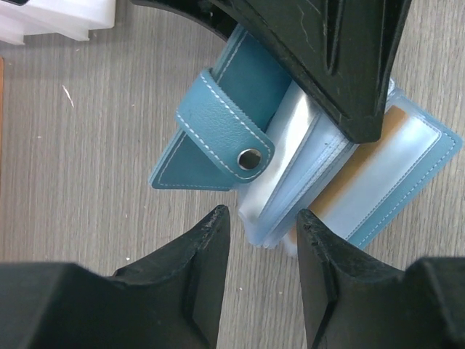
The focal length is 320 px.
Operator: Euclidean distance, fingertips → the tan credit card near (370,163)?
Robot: 5.4 centimeters
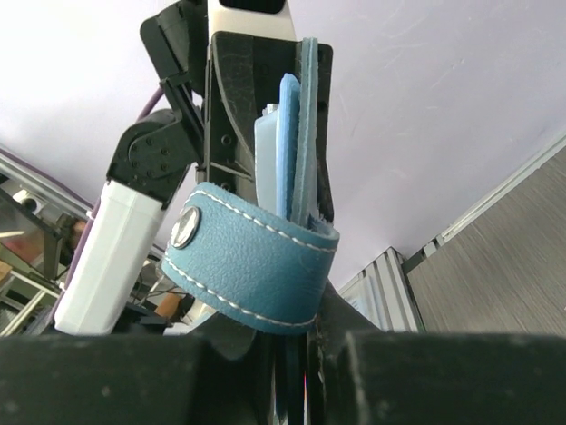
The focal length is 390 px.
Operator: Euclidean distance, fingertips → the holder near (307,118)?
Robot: 6.7 centimeters
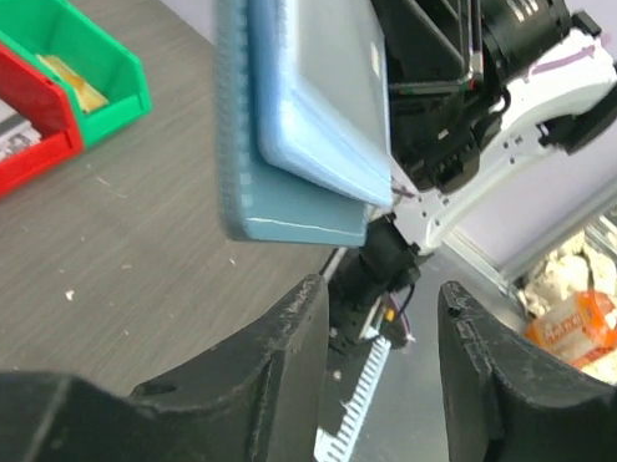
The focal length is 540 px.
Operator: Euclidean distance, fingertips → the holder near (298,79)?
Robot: 8.0 centimeters
